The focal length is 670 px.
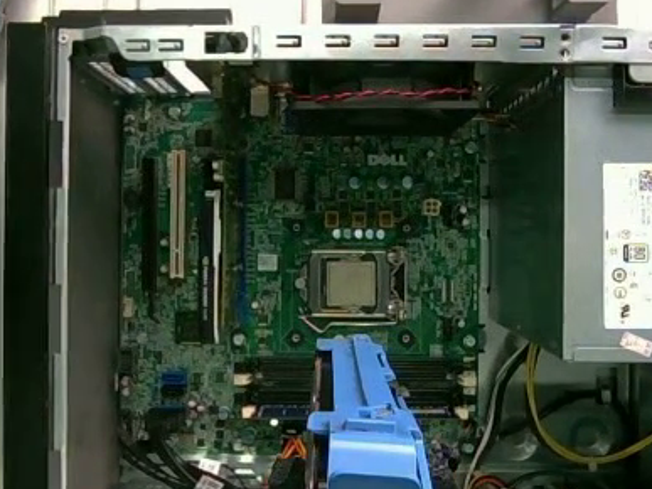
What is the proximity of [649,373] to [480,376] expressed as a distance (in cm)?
10.7

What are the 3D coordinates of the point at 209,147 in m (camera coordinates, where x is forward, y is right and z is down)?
(0.451, -0.079, -0.066)

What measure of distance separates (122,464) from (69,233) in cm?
21.2

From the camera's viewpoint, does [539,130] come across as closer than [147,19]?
No

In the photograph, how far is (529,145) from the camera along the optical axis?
36.7 cm

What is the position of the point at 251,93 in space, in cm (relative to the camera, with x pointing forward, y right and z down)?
(42.7, -4.8, -9.7)

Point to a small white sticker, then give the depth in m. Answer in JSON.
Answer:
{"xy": [619, 233], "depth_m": 0.312}

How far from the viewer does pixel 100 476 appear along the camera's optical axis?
0.42 m

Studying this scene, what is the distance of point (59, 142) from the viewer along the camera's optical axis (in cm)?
30.1

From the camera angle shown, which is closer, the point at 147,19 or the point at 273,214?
the point at 147,19

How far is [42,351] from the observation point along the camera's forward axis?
0.30m

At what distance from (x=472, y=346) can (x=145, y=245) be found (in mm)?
231

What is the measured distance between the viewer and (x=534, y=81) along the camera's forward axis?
0.34 metres

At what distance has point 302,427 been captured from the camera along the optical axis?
448 mm

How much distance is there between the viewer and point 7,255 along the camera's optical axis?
0.30 meters

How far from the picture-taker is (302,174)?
45.2 cm

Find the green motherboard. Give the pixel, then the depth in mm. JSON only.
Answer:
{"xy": [339, 233], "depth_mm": 446}

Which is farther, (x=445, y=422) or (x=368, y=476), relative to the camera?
(x=445, y=422)

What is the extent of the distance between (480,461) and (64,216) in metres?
0.32
